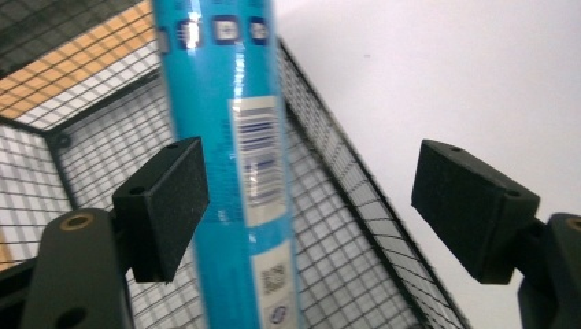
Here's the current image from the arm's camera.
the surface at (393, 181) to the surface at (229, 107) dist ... 16.8 centimetres
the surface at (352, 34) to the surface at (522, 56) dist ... 15.4 centimetres
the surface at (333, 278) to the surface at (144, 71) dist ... 25.0 centimetres
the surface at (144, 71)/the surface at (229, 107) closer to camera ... the surface at (229, 107)
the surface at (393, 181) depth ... 24.9 centimetres
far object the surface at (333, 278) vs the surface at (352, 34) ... the surface at (352, 34)
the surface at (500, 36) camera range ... 27.3 centimetres
